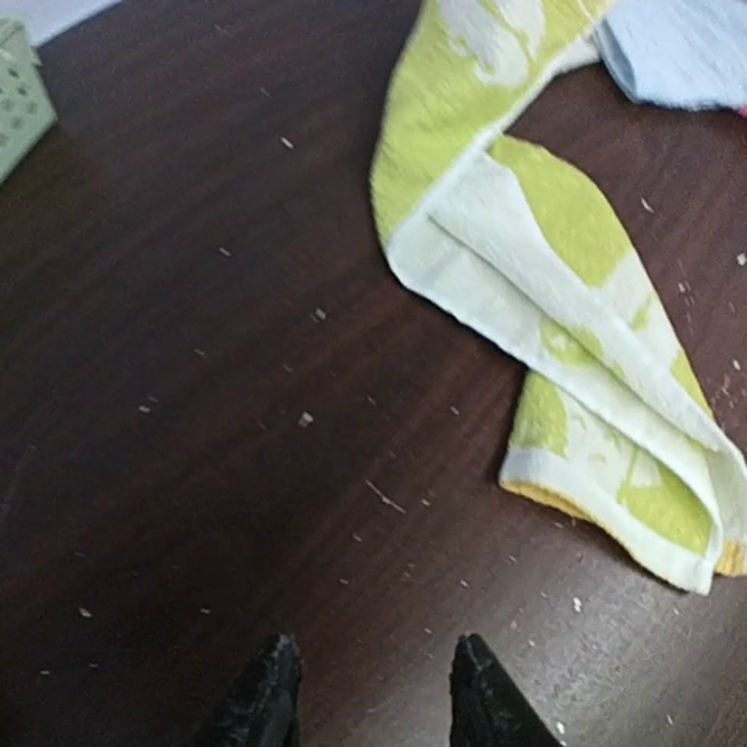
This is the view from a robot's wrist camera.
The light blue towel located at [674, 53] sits 424 millimeters from the gripper's fingertips.
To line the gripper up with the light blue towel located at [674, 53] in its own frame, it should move 223 millimeters right and 195 millimeters up.
